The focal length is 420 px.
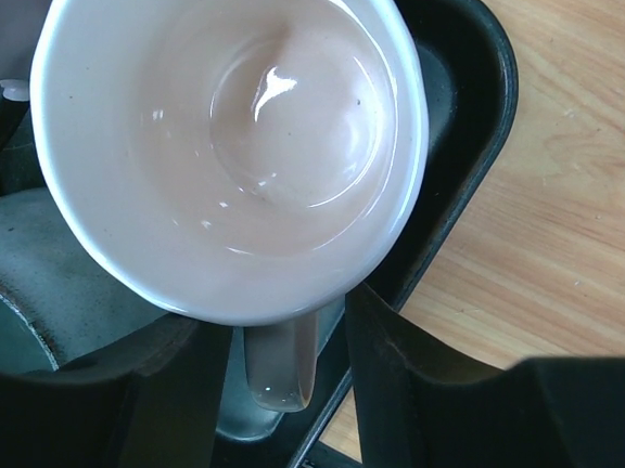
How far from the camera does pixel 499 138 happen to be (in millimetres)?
139

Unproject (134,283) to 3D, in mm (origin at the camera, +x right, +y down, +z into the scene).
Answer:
(-42, 12, 98)

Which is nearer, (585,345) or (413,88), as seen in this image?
(413,88)

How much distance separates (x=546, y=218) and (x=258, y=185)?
0.115m

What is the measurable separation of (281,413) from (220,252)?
0.130 metres

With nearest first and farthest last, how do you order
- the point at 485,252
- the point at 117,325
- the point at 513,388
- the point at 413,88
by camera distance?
the point at 513,388 → the point at 413,88 → the point at 117,325 → the point at 485,252

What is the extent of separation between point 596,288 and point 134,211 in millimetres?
176

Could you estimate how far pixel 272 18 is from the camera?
119mm

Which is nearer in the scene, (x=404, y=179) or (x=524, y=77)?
(x=404, y=179)

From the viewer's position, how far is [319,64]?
129 mm

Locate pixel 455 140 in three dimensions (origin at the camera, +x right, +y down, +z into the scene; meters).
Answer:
(0.054, -0.035, 0.159)

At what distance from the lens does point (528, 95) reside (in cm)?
15.5

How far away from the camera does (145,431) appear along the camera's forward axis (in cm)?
6.6

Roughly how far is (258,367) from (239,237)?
0.039 metres

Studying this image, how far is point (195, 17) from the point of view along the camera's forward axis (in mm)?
112

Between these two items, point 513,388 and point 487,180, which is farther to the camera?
point 487,180

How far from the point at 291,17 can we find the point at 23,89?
4.57 inches

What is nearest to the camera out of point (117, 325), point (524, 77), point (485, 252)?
point (117, 325)

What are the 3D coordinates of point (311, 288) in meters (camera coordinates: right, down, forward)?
(0.000, 0.013, 0.100)

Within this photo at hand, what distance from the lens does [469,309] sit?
7.18 inches

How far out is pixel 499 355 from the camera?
186 mm

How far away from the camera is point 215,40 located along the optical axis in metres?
0.121
